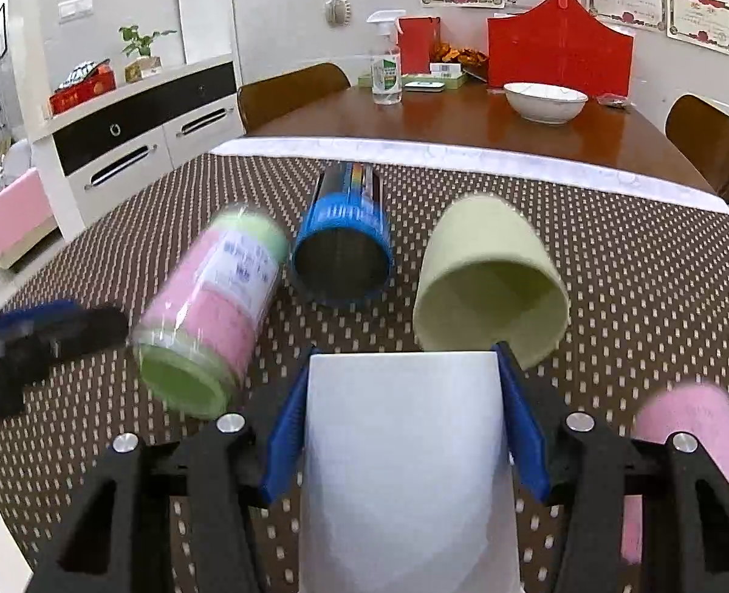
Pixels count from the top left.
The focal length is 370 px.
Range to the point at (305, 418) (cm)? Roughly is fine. 10 centimeters
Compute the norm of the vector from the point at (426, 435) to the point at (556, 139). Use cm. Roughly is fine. 57 centimeters
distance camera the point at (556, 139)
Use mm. 494 millimeters
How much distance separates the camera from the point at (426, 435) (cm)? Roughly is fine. 9 centimeters
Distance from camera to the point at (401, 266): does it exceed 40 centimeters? nope
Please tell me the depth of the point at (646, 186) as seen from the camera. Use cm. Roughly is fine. 35 centimeters
